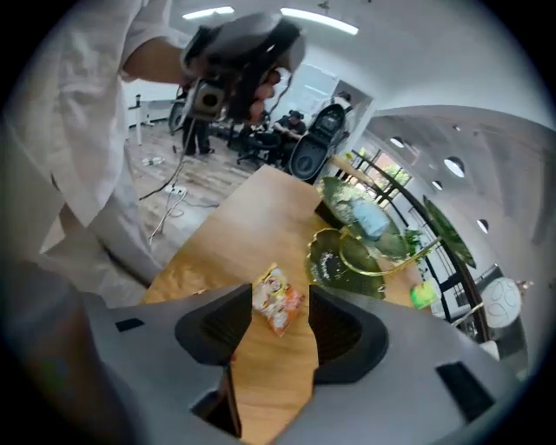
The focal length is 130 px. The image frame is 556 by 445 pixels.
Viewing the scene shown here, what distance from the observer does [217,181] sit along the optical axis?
1619mm

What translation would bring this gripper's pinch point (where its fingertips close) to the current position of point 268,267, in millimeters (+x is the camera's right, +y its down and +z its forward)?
(-13, 40, 159)

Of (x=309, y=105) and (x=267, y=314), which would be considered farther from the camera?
(x=309, y=105)

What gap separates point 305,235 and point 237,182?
1632mm

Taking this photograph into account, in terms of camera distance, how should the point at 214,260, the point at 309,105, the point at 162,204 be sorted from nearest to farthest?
the point at 214,260
the point at 162,204
the point at 309,105

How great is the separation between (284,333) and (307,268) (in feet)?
0.489

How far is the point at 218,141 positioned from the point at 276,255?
3.356m

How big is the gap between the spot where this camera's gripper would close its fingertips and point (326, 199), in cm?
14.9

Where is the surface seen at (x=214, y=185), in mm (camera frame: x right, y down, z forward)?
(-815, -469, 1539)

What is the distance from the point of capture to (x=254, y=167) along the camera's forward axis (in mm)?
2230

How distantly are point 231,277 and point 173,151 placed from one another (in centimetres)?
267.5

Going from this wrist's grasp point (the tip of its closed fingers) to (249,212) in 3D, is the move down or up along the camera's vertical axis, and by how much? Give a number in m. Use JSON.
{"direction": "up", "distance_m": 0.080}

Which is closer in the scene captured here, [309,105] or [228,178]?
[228,178]

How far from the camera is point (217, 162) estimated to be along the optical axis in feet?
6.429

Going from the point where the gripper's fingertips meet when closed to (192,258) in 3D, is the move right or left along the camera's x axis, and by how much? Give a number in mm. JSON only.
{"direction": "left", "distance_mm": 155}

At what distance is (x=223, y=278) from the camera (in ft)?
0.714

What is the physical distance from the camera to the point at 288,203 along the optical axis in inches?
17.53

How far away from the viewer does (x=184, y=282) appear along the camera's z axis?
0.609 feet

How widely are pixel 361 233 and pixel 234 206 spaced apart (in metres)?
0.304

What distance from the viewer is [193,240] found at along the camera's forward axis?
24.2 cm

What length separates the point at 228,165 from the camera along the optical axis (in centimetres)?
199.4

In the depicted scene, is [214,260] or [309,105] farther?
[309,105]

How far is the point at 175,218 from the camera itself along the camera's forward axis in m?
1.041

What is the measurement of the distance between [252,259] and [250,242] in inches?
1.70

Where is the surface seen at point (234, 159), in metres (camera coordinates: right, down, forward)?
(-0.809, -1.149, 2.199)

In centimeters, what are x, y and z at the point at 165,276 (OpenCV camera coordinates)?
(-19.5, 9.4, 17.7)

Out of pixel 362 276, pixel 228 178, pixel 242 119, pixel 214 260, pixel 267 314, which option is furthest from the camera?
pixel 228 178
